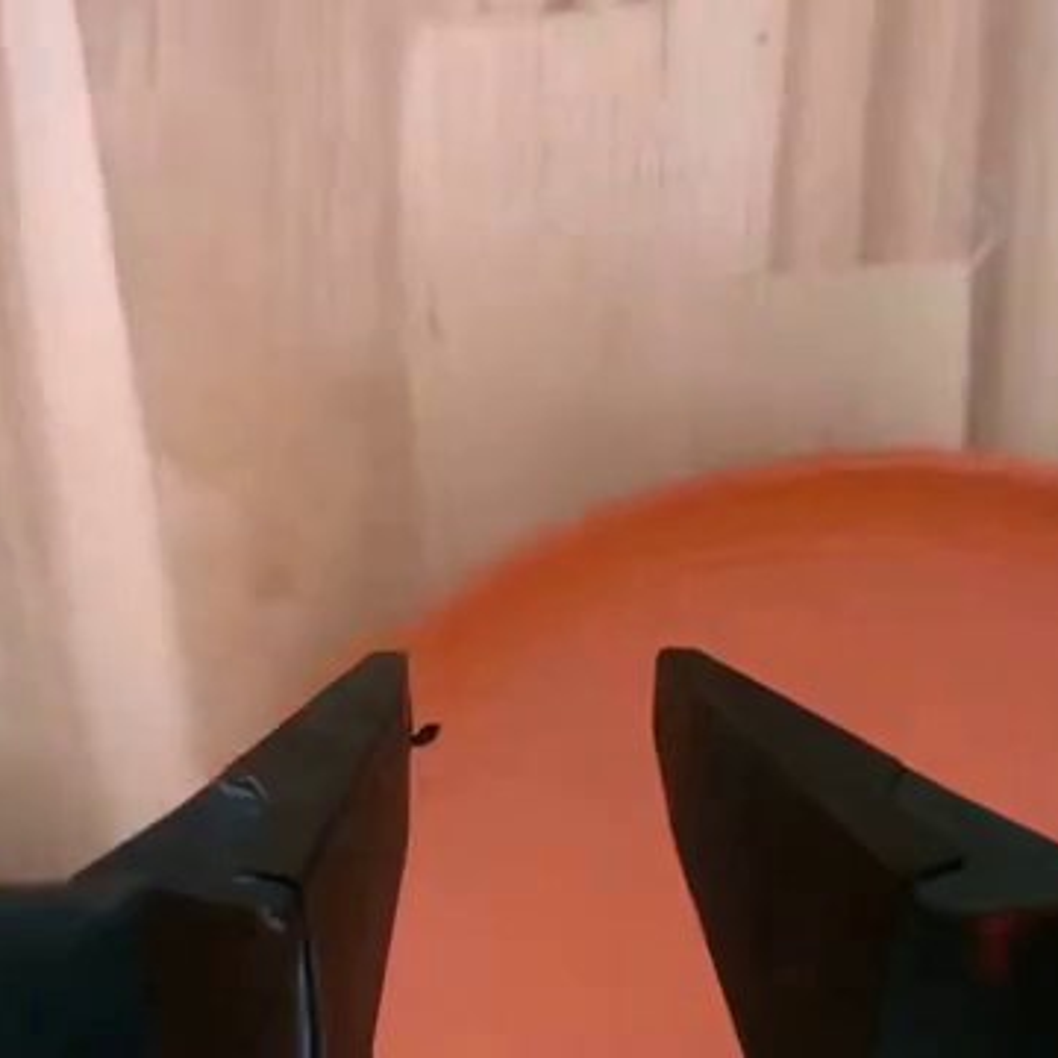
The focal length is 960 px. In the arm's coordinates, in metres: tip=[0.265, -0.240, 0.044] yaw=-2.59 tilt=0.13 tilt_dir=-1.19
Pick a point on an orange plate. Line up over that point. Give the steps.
Orange plate: pixel (886, 703)
Going straight down, the gripper lands at: (506, 585)
Offset right in the image ≈ 0.063 m
Offset up in the image ≈ -0.019 m
Image right, in the arm's axes = (cos(yaw), sin(yaw)) = (cos(-2.59), sin(-2.59)) = (-0.852, -0.524)
Image up, in the arm's axes = (-sin(yaw), cos(yaw)) = (0.524, -0.852)
Move = offset right × image right + offset up × image up = 0.063 × (-0.852, -0.524) + (-0.019) × (0.524, -0.852) = (-0.064, -0.017) m
New position = tip + move = (0.265, -0.240) + (-0.064, -0.017) = (0.201, -0.257) m
Distance to move = √((-0.064)² + (-0.017)²) = 0.066 m
Lined up already (within 0.02 m)? 0.066 ≥ 0.02, so no
